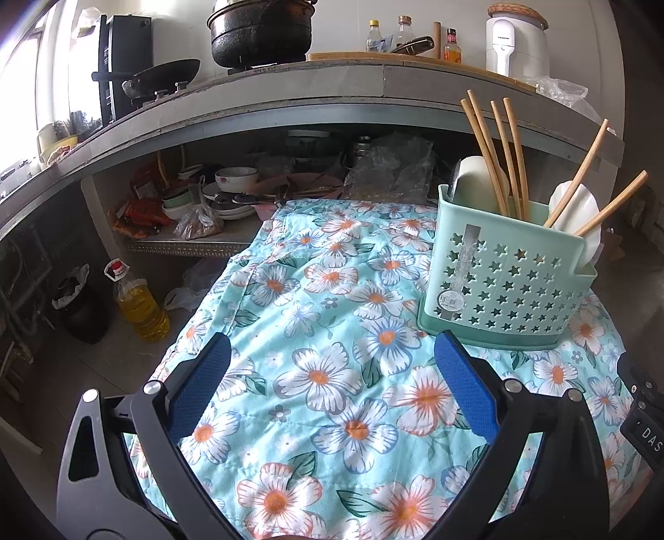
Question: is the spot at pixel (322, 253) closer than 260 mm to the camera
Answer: nope

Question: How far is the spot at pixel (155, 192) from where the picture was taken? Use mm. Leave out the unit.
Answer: 854

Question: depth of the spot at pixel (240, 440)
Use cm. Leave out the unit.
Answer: 16.4

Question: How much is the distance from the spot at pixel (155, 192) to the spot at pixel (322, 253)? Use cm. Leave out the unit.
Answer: 93.3

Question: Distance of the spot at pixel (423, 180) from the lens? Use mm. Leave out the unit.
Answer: 580

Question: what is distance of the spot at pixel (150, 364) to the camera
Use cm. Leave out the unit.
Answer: 71.9

